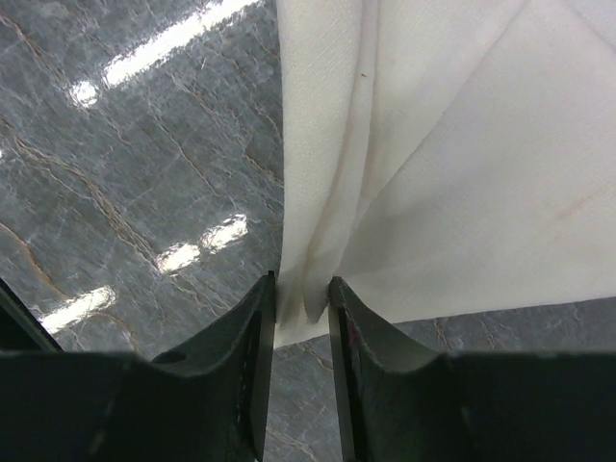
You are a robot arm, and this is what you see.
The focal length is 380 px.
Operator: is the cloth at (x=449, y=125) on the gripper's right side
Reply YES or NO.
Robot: YES
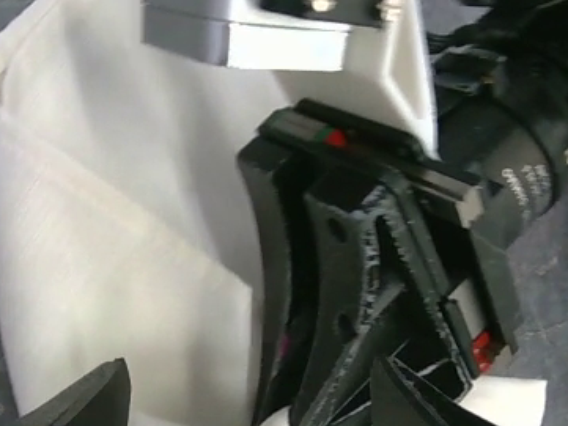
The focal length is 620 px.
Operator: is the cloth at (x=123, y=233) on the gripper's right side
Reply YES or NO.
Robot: NO
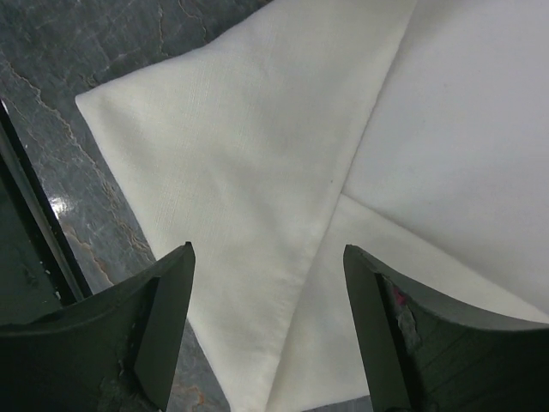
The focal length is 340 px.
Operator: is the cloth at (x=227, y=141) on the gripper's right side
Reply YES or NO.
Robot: NO
